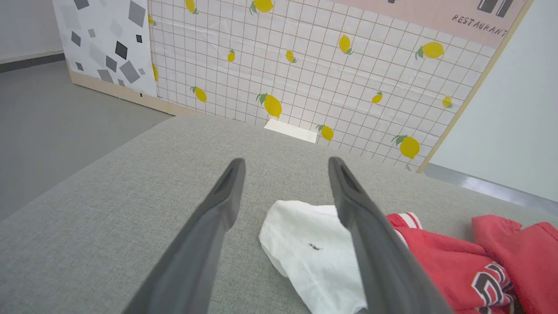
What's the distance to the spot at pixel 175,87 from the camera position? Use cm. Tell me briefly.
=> Seen from the camera, the spot at pixel 175,87 lies at a depth of 97.1cm.
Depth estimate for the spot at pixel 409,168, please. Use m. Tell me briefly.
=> Looking through the camera, the spot at pixel 409,168 is about 0.901m away.
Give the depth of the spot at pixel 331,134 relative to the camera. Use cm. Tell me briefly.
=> The spot at pixel 331,134 has a depth from the camera of 91.2cm.
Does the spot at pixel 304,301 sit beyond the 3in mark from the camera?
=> yes
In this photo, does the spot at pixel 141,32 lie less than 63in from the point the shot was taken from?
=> yes
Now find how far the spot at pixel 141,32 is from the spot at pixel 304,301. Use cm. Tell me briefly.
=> The distance of the spot at pixel 304,301 from the spot at pixel 141,32 is about 109.8cm.
